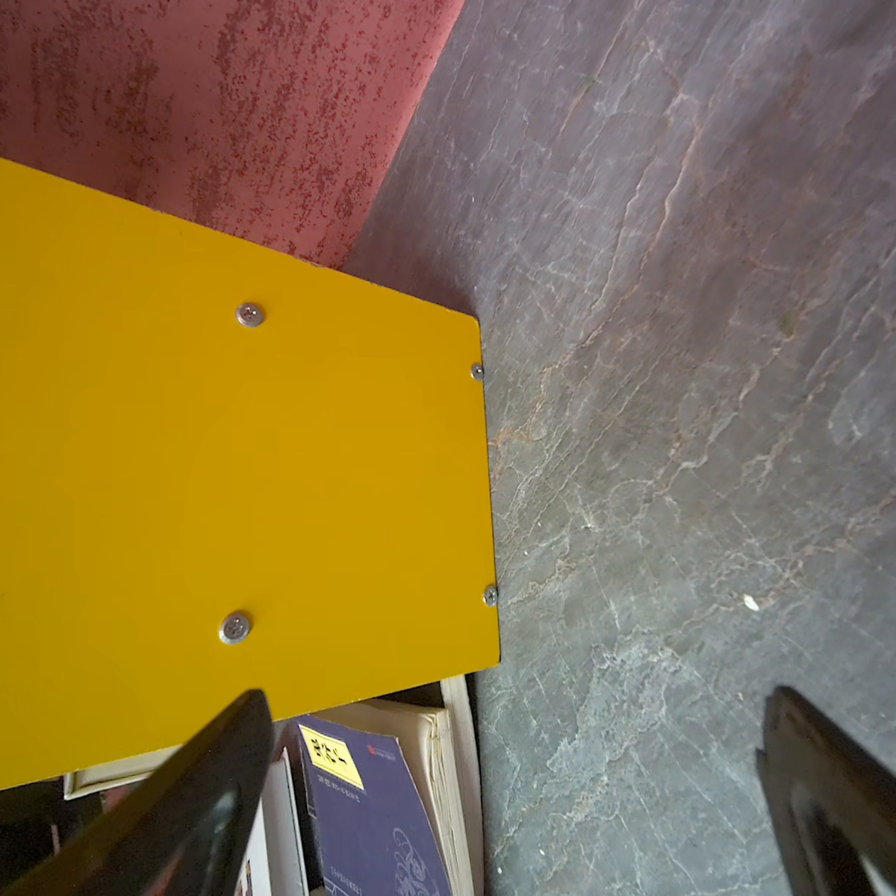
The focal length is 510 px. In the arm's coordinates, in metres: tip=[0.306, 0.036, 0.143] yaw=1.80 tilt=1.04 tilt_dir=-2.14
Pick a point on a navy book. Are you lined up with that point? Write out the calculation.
Navy book: at (371, 829)
Going straight down, the gripper lands at: (790, 639)
Error right in the image ≈ -0.243 m
Error up in the image ≈ -0.128 m
Image right, in the arm's axes = (cos(yaw), sin(yaw)) = (cos(1.80), sin(1.80)) = (-0.227, 0.974)
Image up, in the arm's axes = (-sin(yaw), cos(yaw)) = (-0.974, -0.227)
Move = error right × image right + error up × image up = -0.243 × (-0.227, 0.974) + (-0.128) × (-0.974, -0.227) = (0.180, -0.208) m
Goal = tip + move = (0.306, 0.036) + (0.180, -0.208) = (0.486, -0.172) m
Distance to move = √(0.180² + (-0.208)²) = 0.275 m
Lined up (within 0.02 m)? 0.275 ≥ 0.02, so no
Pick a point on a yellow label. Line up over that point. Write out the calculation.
Yellow label: at (331, 757)
Going straight down, the gripper lands at: (790, 639)
Error right in the image ≈ -0.282 m
Error up in the image ≈ -0.098 m
Image right, in the arm's axes = (cos(yaw), sin(yaw)) = (cos(1.80), sin(1.80)) = (-0.227, 0.974)
Image up, in the arm's axes = (-sin(yaw), cos(yaw)) = (-0.974, -0.227)
Move = error right × image right + error up × image up = -0.282 × (-0.227, 0.974) + (-0.098) × (-0.974, -0.227) = (0.159, -0.252) m
Goal = tip + move = (0.306, 0.036) + (0.159, -0.252) = (0.465, -0.216) m
Distance to move = √(0.159² + (-0.252)²) = 0.298 m
Lined up before moving (within 0.02 m)? 0.298 ≥ 0.02, so no
